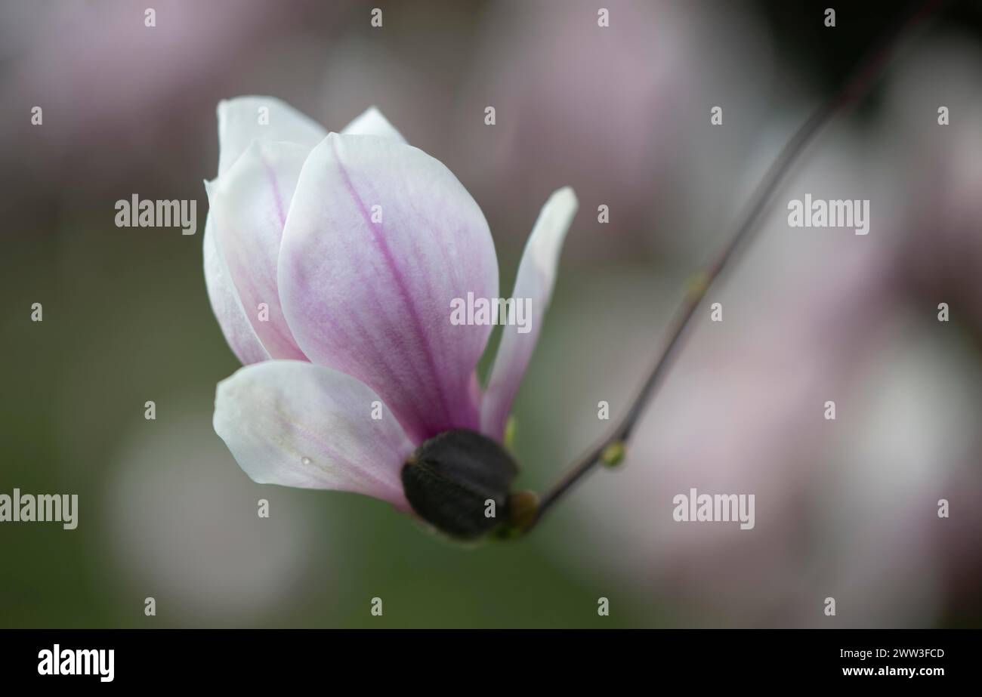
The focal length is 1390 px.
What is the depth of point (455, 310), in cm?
27.4
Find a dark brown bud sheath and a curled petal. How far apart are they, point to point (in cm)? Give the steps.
Dark brown bud sheath: pixel (460, 483), depth ≈ 28.2 cm
Curled petal: pixel (388, 275), depth ≈ 26.6 cm
Offset across the image ≈ 4.4 cm
Depth offset = 28.2 - 26.6 = 1.6 cm
Distance = √(offset across the image² + depth offset²) = √(4.4² + 1.6²) = 4.7 cm
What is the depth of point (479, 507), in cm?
28.3
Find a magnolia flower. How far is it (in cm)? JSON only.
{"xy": [363, 315], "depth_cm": 26.7}
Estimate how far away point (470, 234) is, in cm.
26.9
